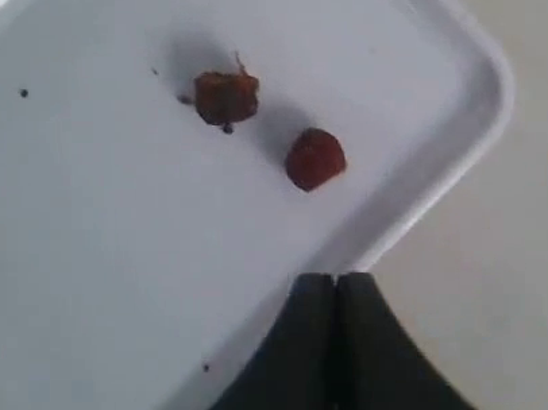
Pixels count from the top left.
how far do I still have to push forward to be even with the white tray at pixel (101, 246)
Answer: Around 0.150 meters
what's the side-to-side gap from the fingers to the white tray at pixel (101, 246)
Answer: Left: 0.096 meters
